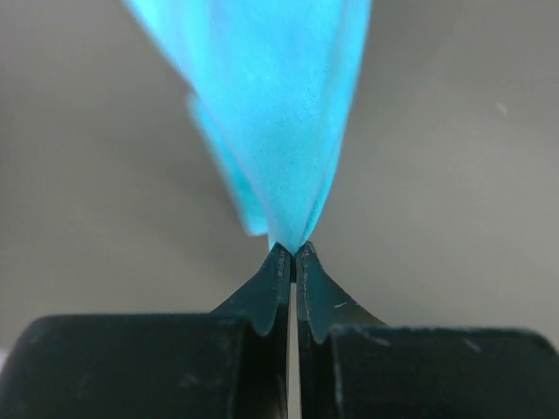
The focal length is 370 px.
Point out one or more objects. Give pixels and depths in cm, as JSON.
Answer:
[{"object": "light turquoise cloth t-shirt", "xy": [278, 100], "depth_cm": 18.1}]

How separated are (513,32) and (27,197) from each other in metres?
0.340

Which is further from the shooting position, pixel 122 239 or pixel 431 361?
pixel 122 239

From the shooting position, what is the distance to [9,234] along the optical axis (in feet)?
1.017

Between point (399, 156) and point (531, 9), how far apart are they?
9.3cm

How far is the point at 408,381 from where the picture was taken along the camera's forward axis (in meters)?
0.030

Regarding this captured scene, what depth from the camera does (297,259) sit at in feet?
0.399

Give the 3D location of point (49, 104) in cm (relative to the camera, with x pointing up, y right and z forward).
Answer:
(7.1, -15.6, 25.2)

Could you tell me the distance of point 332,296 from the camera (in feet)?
0.293

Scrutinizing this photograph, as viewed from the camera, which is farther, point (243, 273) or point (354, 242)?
point (243, 273)

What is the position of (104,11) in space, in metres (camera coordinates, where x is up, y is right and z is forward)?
(0.117, -0.104, 0.218)

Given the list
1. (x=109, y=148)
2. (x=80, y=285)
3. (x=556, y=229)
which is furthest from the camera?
(x=80, y=285)

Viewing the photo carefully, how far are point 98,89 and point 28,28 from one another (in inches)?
2.17

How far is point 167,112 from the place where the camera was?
0.770 feet

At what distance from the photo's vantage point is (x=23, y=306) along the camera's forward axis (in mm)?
344

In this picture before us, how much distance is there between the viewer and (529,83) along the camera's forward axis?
182 mm

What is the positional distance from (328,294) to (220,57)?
13.3cm

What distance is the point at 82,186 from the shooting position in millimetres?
273
